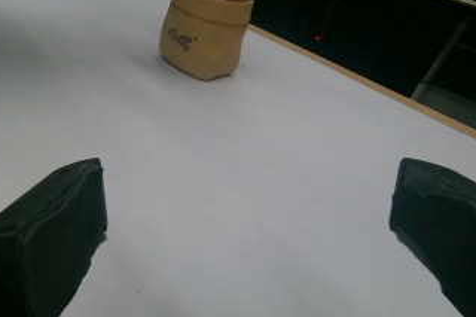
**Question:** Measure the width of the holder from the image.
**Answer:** 80 mm

